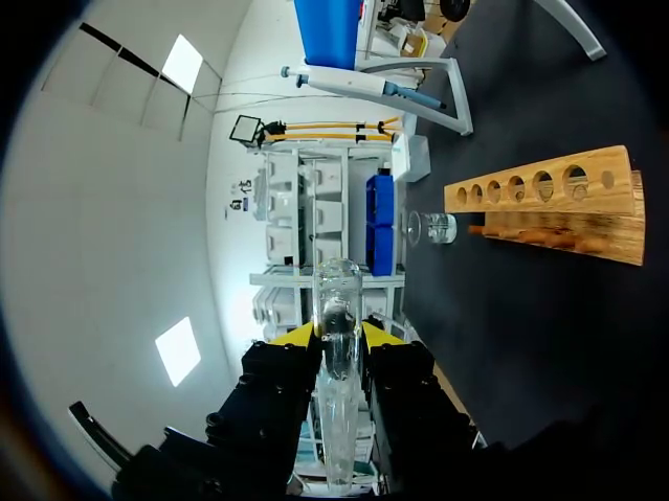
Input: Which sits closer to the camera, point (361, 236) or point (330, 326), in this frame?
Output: point (330, 326)
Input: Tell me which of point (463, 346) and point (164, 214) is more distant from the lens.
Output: point (164, 214)
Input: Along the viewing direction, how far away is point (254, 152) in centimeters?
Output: 171 centimeters
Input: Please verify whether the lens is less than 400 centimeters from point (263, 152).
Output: yes
